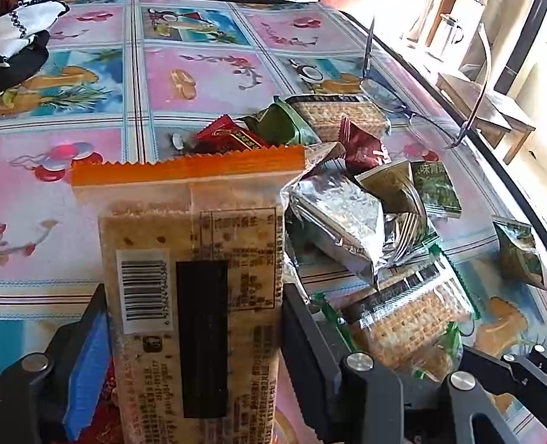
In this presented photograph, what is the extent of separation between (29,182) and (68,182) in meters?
0.027

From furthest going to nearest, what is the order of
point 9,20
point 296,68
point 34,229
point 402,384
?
point 296,68 → point 9,20 → point 34,229 → point 402,384

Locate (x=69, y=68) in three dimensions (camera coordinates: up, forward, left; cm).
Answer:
(14.8, 28.2, 18.9)

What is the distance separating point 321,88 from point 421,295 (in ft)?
0.819

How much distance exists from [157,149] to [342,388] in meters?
0.208

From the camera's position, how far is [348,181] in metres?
0.239

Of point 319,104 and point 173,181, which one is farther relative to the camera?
point 319,104

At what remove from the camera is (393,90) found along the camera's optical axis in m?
0.393

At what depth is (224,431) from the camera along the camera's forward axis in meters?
0.117

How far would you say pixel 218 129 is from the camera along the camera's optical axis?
0.260 m

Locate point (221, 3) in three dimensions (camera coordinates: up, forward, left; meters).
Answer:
(0.337, 0.485, 0.067)

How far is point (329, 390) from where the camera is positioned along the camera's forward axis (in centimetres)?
7.7

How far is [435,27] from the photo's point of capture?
1.951 meters

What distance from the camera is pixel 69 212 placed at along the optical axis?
0.615 ft

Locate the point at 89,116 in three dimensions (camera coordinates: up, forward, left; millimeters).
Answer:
(81, 243, 139)

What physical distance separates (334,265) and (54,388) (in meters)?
0.179

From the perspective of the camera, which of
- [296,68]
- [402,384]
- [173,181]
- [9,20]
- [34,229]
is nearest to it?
[402,384]

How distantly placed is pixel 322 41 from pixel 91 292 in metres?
0.433

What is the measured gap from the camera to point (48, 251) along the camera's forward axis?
0.168m

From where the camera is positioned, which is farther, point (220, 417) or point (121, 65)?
point (121, 65)

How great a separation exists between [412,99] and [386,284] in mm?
278

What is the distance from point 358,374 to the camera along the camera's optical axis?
0.258ft

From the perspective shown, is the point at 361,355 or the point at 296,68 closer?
the point at 361,355
